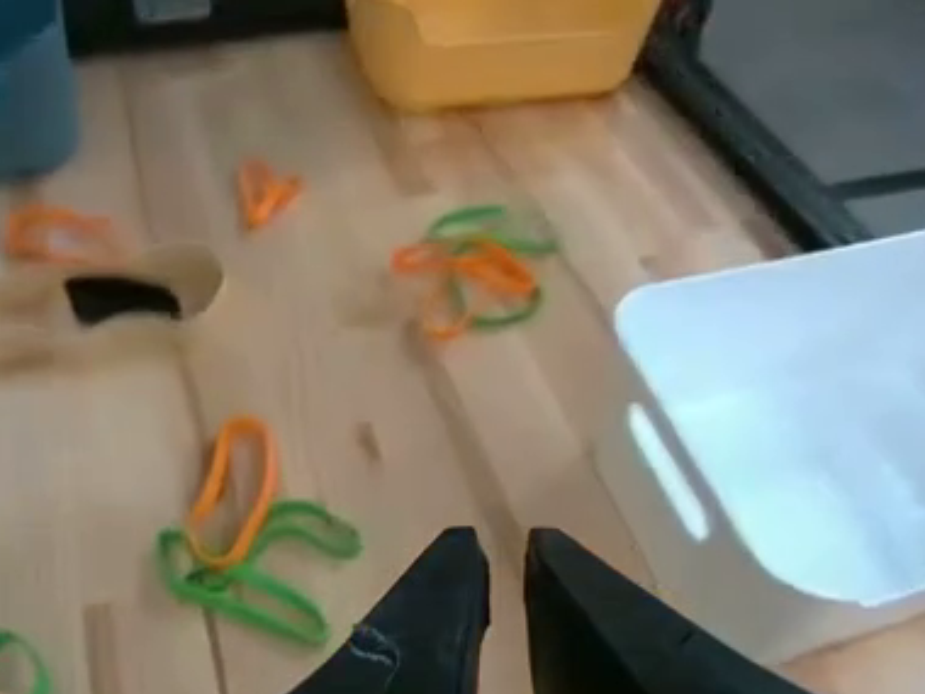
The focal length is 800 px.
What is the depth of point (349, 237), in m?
0.440
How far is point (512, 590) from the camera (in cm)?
31.7
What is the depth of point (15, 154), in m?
0.438
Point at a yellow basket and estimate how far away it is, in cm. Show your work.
Pixel: (451, 52)
Edge pixels: (359, 54), (636, 54)
Span in the image = 636 - 359 = 277 px
Real span ~ 18.1 cm
Distance = focal length * real span / span in the image = 800 * 18.1 / 277 = 52.3 cm
